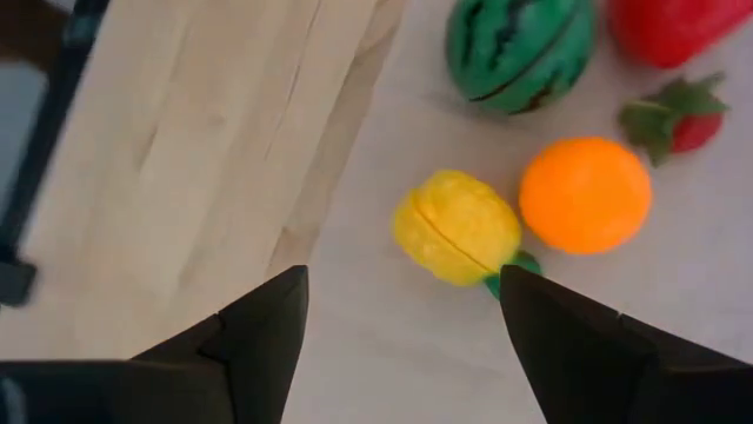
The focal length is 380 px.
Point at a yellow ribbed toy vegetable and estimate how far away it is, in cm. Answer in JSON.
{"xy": [455, 227], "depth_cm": 16.2}
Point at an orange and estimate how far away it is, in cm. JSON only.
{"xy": [586, 181], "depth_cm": 15.6}
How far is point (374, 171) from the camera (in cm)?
20.8
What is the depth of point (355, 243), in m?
0.21
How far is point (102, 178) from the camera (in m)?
0.23
